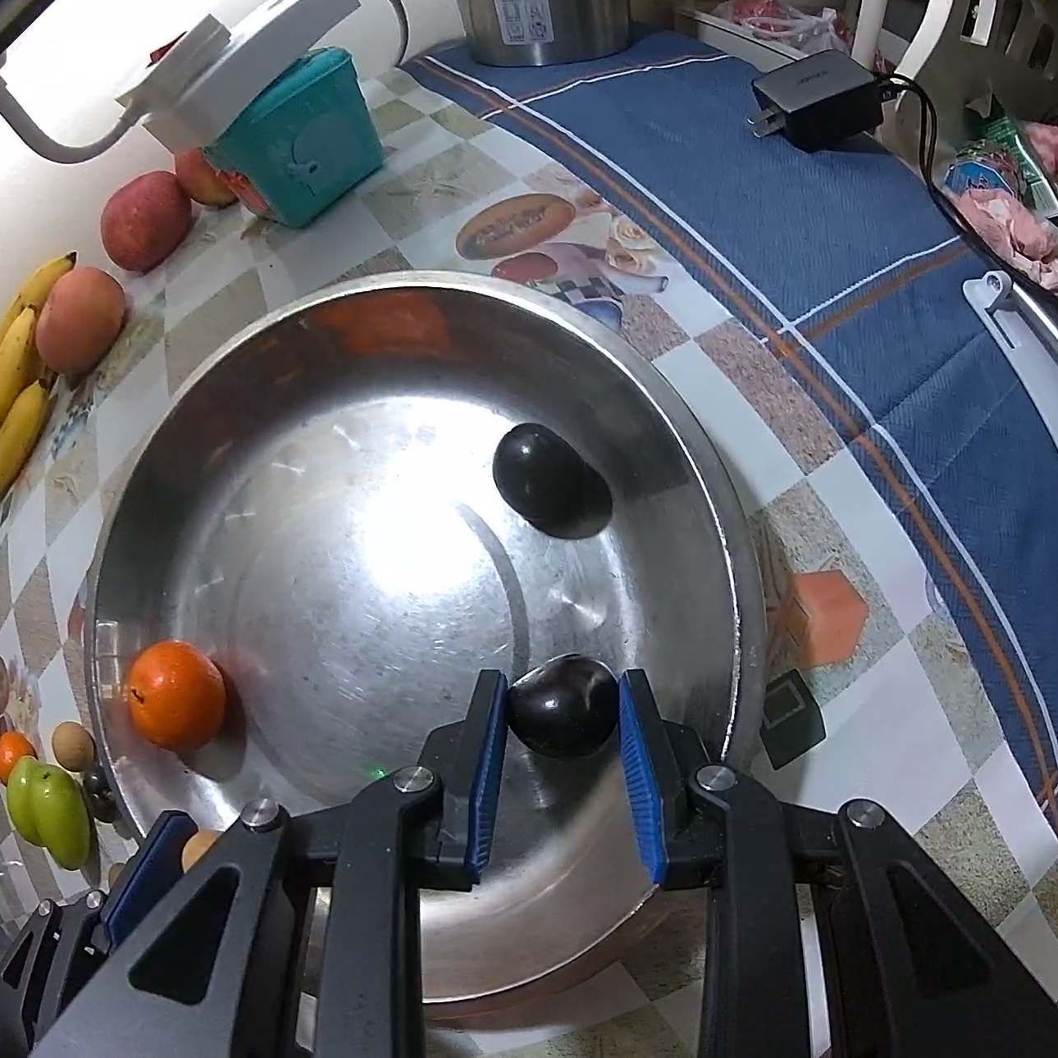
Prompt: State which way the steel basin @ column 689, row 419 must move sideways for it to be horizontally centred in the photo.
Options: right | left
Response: left

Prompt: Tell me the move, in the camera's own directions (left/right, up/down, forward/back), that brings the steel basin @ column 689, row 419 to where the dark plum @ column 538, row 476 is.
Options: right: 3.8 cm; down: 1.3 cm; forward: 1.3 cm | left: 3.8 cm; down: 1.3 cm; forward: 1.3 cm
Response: left: 3.8 cm; down: 1.3 cm; forward: 1.3 cm

